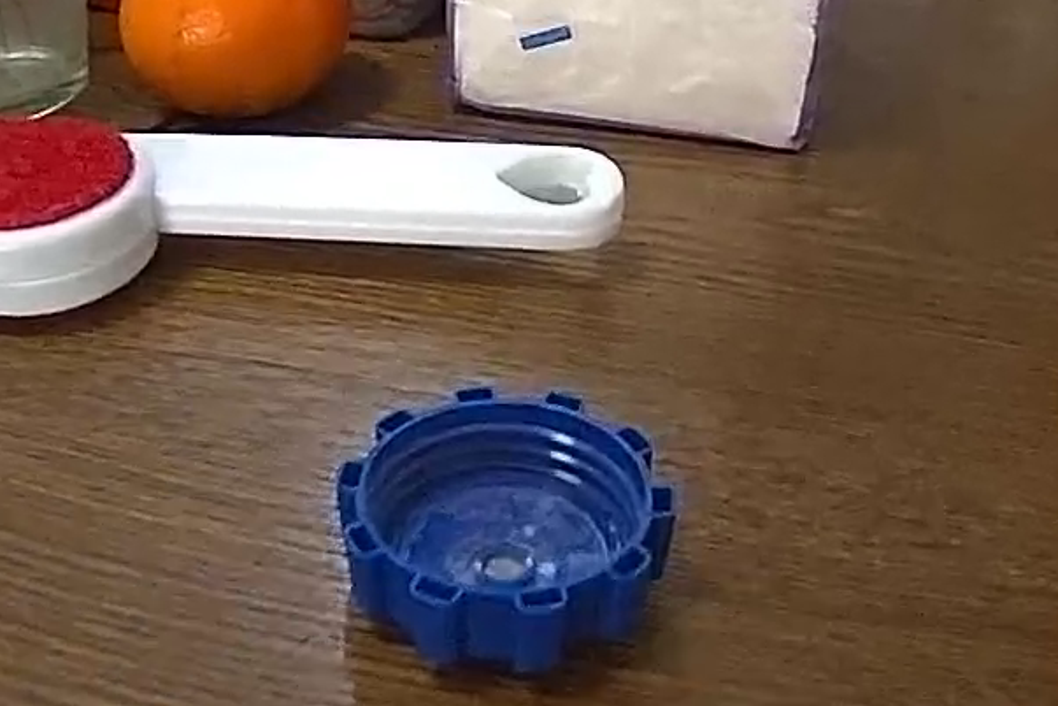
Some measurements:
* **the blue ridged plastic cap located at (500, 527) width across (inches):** 2
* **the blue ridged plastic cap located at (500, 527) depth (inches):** 9
